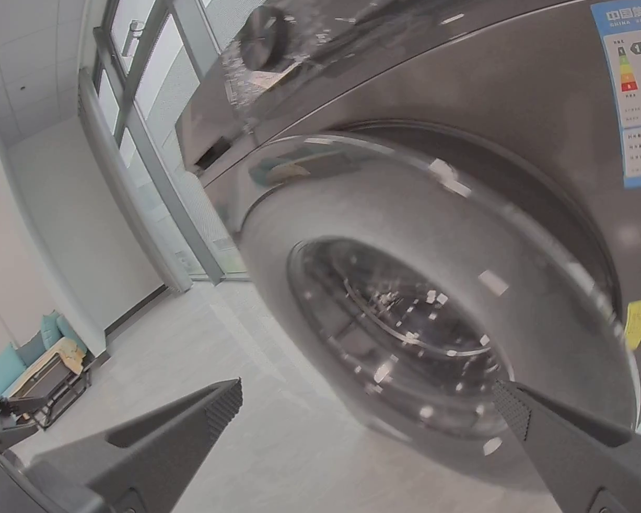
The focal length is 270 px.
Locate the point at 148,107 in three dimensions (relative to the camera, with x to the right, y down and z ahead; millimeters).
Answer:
(-1498, -1222, 1943)

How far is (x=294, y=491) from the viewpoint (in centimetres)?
58.8

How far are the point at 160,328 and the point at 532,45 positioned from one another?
2879 millimetres

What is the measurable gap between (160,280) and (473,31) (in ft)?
13.855

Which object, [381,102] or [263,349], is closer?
[381,102]

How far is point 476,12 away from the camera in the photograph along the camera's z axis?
10.3cm

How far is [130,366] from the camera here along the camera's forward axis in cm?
186.5

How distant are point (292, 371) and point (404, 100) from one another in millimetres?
1065

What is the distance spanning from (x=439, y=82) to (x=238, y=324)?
5.664 feet

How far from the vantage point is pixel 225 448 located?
824 millimetres

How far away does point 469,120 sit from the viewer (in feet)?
0.477

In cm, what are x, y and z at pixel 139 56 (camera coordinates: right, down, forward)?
(-146.1, -150.6, 160.8)

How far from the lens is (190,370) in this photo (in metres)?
1.433

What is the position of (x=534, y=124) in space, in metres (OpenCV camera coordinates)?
(0.125, -0.079, 0.120)

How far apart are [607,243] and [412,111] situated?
0.166 metres

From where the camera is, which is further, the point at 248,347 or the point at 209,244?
the point at 209,244

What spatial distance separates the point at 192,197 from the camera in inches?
87.32

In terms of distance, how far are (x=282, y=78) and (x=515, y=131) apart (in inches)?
7.45

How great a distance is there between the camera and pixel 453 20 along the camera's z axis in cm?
11.3

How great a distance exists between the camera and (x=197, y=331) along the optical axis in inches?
74.00

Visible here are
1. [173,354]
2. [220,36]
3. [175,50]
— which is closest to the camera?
[220,36]

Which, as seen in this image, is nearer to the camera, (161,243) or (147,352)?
(147,352)

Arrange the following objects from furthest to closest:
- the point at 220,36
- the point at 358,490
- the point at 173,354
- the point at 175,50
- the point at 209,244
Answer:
the point at 209,244 > the point at 173,354 > the point at 175,50 > the point at 220,36 > the point at 358,490
